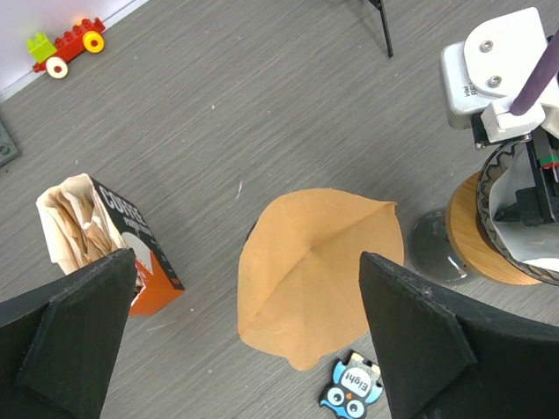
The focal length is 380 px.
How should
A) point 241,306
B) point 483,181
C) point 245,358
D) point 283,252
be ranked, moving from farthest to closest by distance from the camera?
point 245,358, point 483,181, point 283,252, point 241,306

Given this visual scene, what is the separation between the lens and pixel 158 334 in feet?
1.466

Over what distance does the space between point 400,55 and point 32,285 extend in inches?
22.53

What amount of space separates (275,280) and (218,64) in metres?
0.372

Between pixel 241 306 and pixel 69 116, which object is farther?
pixel 69 116

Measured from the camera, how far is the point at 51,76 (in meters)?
0.537

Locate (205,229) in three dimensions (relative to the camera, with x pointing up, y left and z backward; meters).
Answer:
(-0.025, 0.094, -0.475)

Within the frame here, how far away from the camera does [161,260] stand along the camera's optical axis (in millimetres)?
437

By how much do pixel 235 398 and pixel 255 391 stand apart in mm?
25

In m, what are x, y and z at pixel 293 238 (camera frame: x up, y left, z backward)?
(-0.020, -0.009, -0.268)

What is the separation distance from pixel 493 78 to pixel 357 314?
0.483 ft

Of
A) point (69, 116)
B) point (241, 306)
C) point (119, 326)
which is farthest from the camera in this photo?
point (69, 116)

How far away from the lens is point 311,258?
30.3 cm

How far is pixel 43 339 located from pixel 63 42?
578 mm

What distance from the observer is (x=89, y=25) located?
53.0 cm

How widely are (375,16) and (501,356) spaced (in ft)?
1.846

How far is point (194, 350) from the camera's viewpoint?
44.1 cm

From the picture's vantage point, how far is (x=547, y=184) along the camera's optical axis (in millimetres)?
222

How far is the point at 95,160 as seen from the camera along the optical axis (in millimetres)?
503

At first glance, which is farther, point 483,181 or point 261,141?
point 261,141

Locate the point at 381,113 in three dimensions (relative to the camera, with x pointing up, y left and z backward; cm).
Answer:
(12.3, -13.1, -50.3)

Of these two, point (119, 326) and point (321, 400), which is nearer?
point (119, 326)

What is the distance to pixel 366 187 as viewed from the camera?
48.1cm
